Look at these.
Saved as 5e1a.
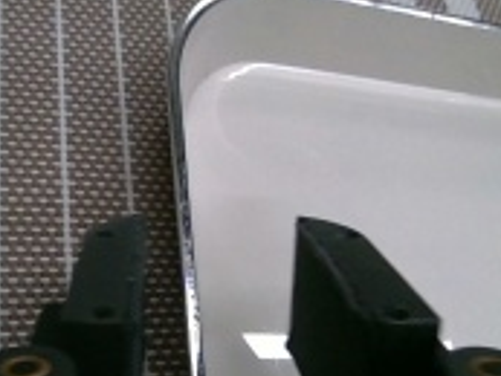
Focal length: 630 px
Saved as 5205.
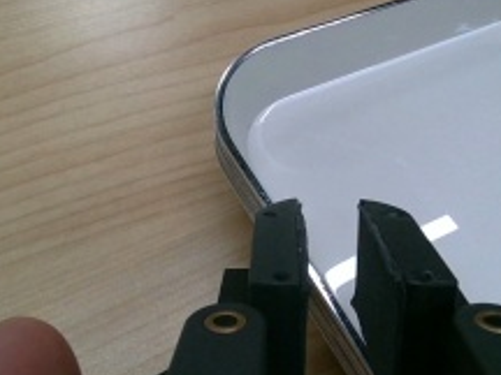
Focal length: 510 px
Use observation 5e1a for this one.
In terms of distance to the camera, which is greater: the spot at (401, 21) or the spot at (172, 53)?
spot at (401, 21)
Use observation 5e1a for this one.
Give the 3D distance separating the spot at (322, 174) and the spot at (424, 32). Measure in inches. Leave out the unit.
1.7
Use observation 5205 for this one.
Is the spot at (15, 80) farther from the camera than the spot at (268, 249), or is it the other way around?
spot at (15, 80)
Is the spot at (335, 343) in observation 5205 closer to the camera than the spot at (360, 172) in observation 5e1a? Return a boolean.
true
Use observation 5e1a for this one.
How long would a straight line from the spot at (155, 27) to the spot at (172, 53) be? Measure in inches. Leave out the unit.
1.7
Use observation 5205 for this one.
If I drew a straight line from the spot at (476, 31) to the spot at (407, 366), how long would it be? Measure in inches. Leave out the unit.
6.2
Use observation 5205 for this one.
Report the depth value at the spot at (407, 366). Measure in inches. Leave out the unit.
2.9
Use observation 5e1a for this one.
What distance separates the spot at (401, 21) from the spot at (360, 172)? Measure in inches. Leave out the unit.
1.4
